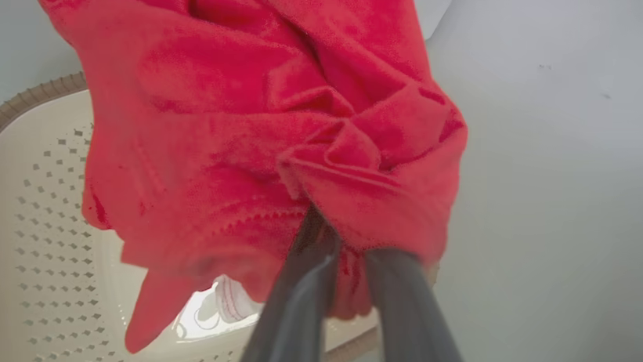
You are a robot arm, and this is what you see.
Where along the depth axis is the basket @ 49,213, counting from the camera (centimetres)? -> Roughly 29.8cm.
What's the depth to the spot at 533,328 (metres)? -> The depth is 0.401m.
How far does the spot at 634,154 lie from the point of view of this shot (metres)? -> I'd say 0.465m.
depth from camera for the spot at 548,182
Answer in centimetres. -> Approximately 44.9cm.
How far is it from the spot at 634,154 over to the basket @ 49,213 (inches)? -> About 25.0in.
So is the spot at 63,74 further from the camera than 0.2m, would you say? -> Yes.
